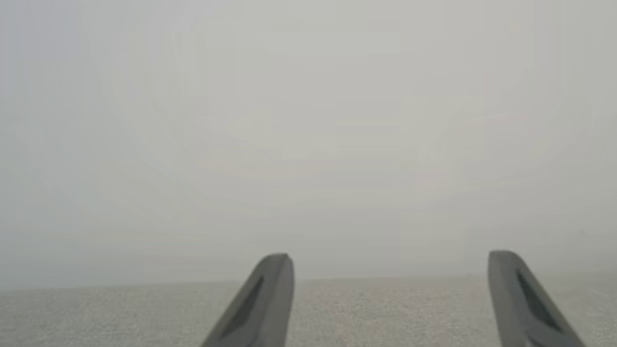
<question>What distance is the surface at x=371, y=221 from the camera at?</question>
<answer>~597 mm.</answer>
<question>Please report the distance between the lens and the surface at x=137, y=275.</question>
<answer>~577 mm.</answer>
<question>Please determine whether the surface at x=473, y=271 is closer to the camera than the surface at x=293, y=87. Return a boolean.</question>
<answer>False</answer>
